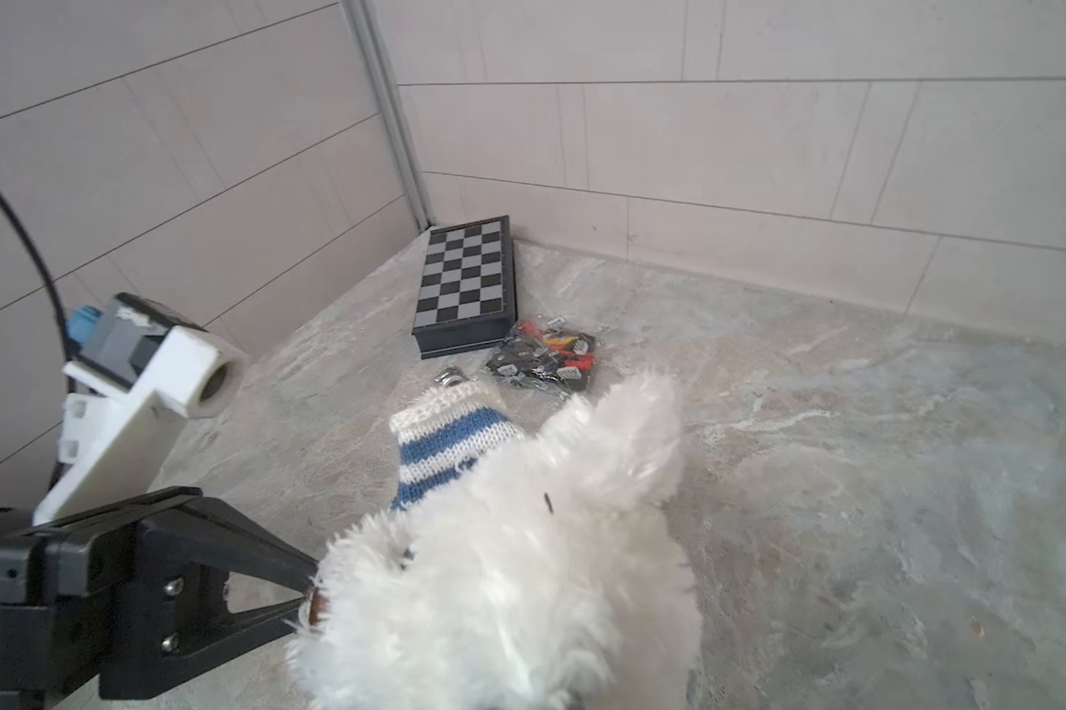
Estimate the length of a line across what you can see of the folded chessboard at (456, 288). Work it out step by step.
Physical size ~ 13.0 cm
Opposite edges: (418, 291), (515, 284)
Apparent size = sqrt((515 - 418)**2 + (291 - 284)**2) = 97 px
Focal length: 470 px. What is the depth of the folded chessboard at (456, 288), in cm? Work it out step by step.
Distance from the camera = focal length * physical size / apparent size = 470 * 13.0 / 97 = 63.0 cm
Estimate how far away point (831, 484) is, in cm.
38.5
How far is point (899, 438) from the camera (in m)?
0.402
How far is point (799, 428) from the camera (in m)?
0.425
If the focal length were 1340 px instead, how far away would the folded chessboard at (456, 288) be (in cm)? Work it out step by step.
Distance from the camera = focal length * physical size / apparent size = 1340 * 13.0 / 97 = 179.6 cm
